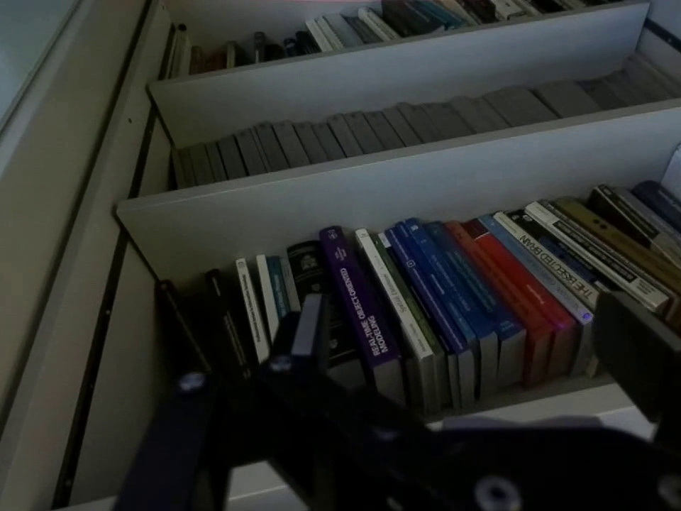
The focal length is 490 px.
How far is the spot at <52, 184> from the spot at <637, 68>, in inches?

44.1

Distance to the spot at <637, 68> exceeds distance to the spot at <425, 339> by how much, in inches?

14.6

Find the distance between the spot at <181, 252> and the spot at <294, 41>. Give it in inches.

28.6

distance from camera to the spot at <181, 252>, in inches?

30.3

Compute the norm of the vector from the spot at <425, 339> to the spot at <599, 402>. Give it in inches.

10.2

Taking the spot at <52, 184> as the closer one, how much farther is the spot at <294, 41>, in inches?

26.1

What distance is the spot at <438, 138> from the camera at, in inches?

37.0

